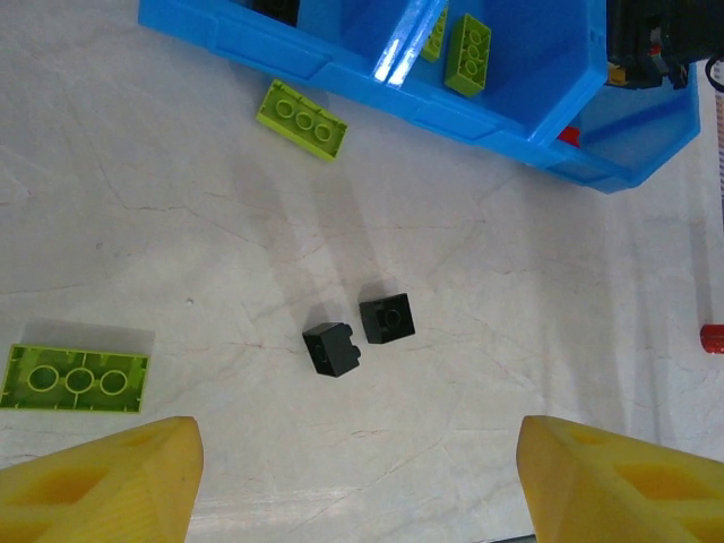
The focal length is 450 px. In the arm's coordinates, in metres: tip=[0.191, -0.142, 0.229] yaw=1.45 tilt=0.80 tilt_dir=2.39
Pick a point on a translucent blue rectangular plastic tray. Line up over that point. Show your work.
Translucent blue rectangular plastic tray: pixel (283, 51)
Going straight down, the gripper lands at: (180, 380)
Offset right in the image ≈ 0.041 m
Offset up in the image ≈ 0.203 m
Image right, in the arm's axes = (cos(yaw), sin(yaw)) = (cos(1.45), sin(1.45)) = (0.121, 0.993)
Image up, in the arm's axes = (-sin(yaw), cos(yaw)) = (-0.993, 0.121)
Move = offset right · image right + offset up · image up = 0.041 · (0.121, 0.993) + 0.203 · (-0.993, 0.121) = (-0.197, 0.065) m
Target = tip + move = (0.191, -0.142) + (-0.197, 0.065) = (-0.006, -0.077) m
Length of the move = √((-0.197)² + 0.065²) = 0.207 m
Lined up before moving (within 0.02 m)? 0.207 ≥ 0.02, so no
